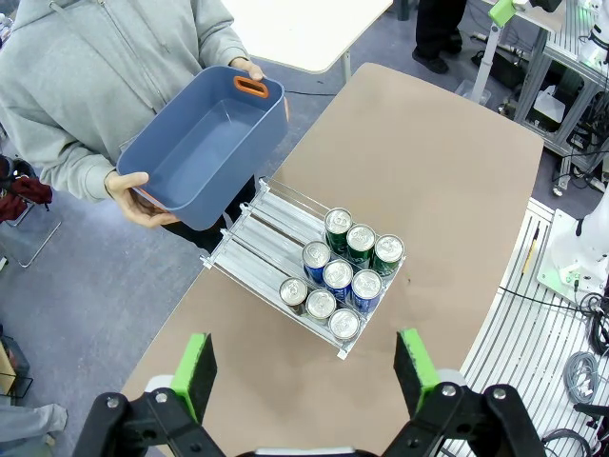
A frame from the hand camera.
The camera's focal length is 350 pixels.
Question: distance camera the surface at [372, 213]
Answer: In camera coordinates, the surface at [372, 213] has a depth of 76.7 cm.

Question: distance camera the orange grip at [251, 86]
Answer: In camera coordinates, the orange grip at [251, 86] has a depth of 59.4 cm.

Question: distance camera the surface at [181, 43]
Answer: In camera coordinates, the surface at [181, 43] has a depth of 57.9 cm.

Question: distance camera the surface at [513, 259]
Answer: In camera coordinates, the surface at [513, 259] has a depth of 81.2 cm.

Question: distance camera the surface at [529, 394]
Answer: In camera coordinates, the surface at [529, 394] has a depth of 66.2 cm.

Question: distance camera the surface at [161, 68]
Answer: In camera coordinates, the surface at [161, 68] has a depth of 56.9 cm.

